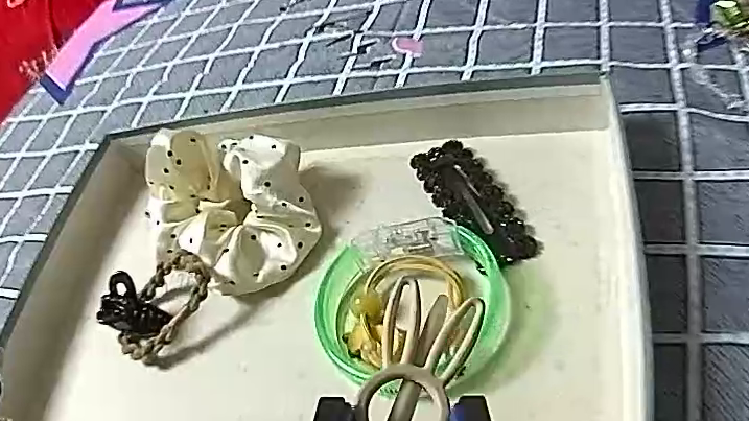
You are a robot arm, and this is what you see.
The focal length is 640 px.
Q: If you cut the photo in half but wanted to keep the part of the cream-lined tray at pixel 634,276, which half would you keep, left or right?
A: Right
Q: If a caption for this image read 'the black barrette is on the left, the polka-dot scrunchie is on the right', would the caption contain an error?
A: Yes
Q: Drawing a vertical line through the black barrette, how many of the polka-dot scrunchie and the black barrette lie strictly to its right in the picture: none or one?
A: None
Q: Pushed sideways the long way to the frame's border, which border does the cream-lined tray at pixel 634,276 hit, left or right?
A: Left
